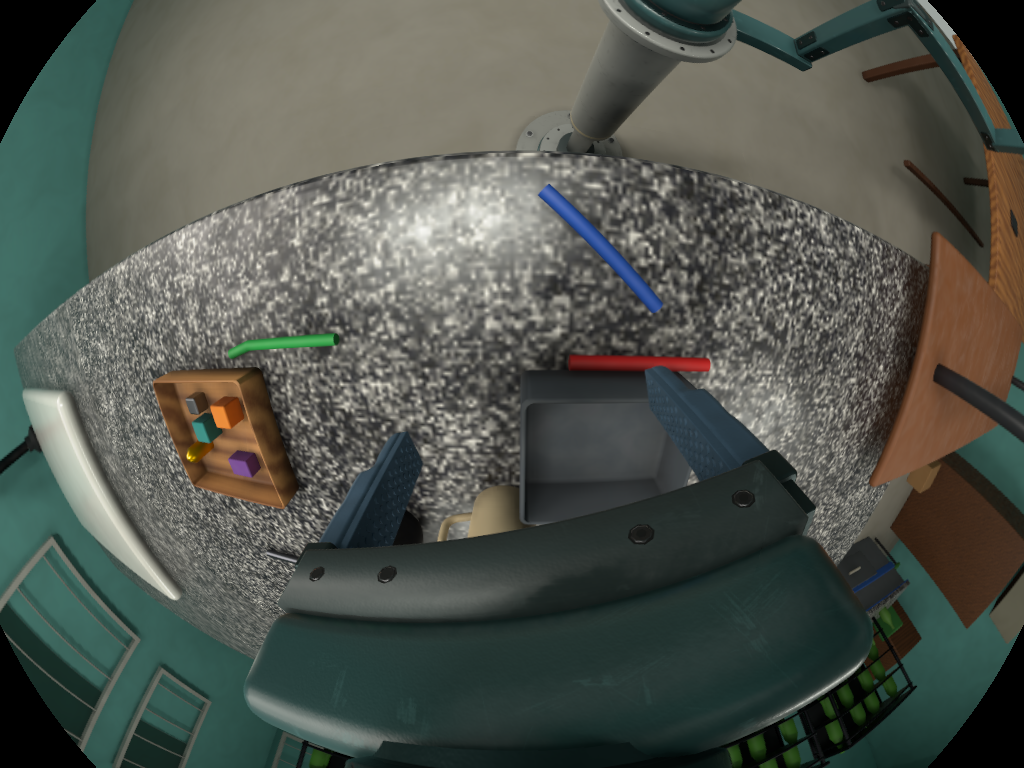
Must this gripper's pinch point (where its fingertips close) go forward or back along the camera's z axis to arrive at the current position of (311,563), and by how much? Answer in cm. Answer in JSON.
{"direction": "back", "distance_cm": 8.6}

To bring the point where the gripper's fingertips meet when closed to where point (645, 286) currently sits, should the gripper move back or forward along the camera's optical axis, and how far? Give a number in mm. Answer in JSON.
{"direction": "forward", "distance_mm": 151}

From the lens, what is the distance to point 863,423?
37.7cm

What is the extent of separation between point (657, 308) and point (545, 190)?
0.155 metres

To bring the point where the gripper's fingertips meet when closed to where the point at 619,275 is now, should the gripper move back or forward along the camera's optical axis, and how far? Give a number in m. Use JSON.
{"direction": "forward", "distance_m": 0.153}

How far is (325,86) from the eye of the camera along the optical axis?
0.864 meters

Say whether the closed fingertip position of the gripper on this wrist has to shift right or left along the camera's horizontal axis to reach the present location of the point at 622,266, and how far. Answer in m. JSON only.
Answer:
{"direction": "right", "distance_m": 0.097}

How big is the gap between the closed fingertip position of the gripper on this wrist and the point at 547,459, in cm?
25.3

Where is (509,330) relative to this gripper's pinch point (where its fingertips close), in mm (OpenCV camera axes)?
(-9, -70, 187)

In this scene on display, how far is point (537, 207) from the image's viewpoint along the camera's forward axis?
11.45 inches

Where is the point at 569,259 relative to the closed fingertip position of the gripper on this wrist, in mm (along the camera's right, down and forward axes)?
(48, -136, 158)

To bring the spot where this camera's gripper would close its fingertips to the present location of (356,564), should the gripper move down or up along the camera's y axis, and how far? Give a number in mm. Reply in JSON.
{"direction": "down", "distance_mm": 24}

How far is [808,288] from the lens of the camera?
30.3 centimetres

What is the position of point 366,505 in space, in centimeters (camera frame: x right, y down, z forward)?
(-5.1, 4.2, 10.7)

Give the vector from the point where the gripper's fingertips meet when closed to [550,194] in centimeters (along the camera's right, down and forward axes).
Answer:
(2.7, -18.6, 12.0)

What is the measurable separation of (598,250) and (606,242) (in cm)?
1.1

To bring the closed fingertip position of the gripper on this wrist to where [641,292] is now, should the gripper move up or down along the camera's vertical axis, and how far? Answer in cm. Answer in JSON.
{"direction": "up", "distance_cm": 10.5}

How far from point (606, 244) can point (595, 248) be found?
11 mm

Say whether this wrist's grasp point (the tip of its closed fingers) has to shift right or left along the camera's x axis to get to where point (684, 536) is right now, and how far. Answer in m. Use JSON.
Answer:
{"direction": "right", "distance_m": 0.022}

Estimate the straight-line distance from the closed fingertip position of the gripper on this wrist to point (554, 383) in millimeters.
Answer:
167
